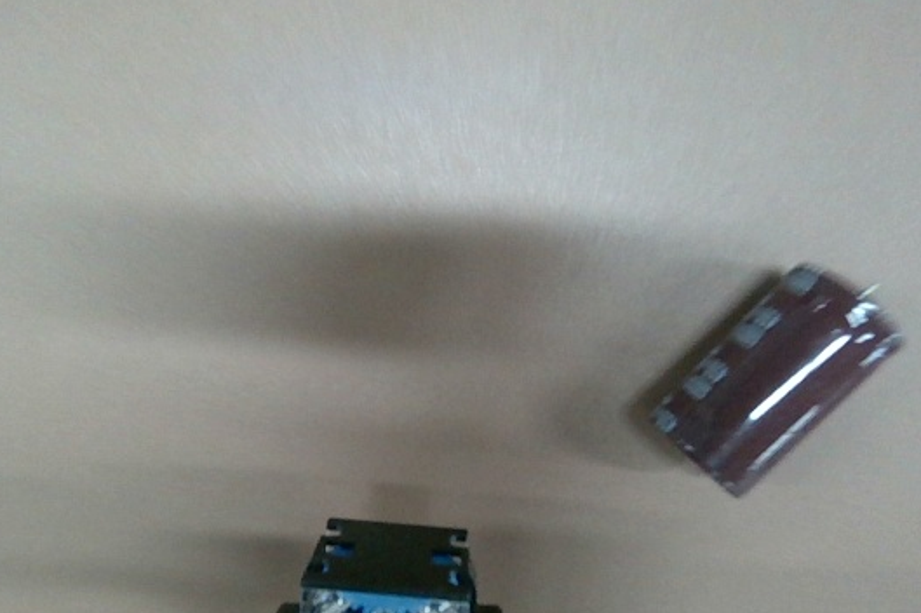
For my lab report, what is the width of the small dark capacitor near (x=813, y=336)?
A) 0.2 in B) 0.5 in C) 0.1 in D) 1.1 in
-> D
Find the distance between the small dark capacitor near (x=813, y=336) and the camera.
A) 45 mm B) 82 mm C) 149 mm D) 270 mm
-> C
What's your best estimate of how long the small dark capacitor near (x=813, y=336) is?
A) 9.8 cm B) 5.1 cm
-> B
